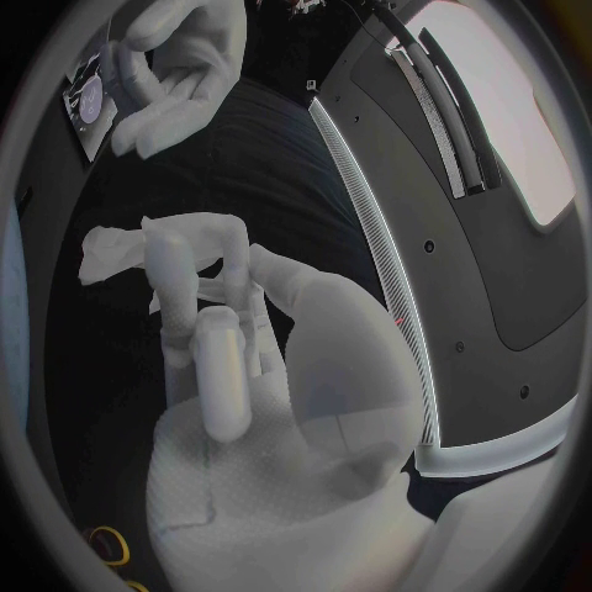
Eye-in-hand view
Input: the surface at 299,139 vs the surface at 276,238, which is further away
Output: the surface at 299,139
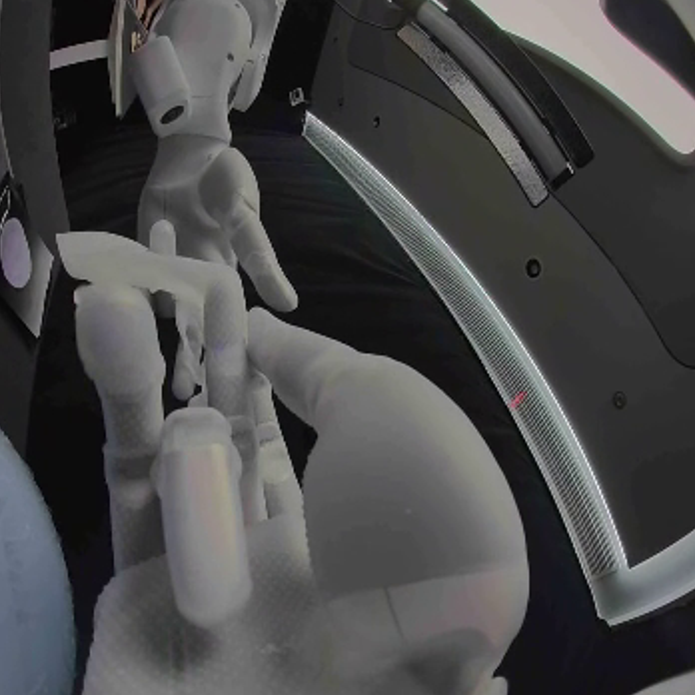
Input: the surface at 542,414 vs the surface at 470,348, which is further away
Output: the surface at 470,348
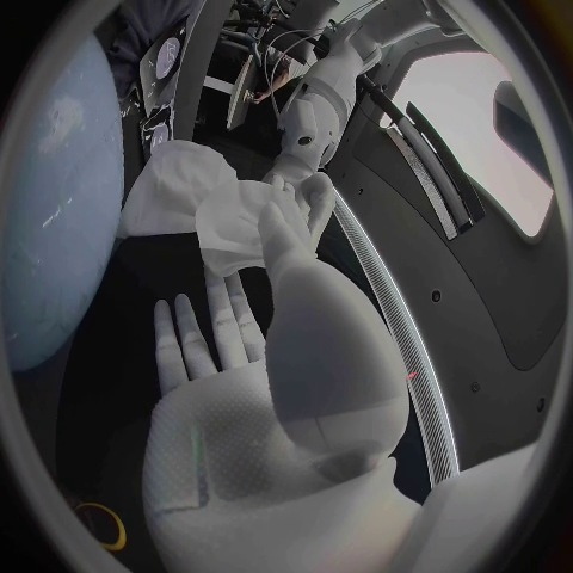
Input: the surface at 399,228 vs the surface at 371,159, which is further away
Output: the surface at 371,159
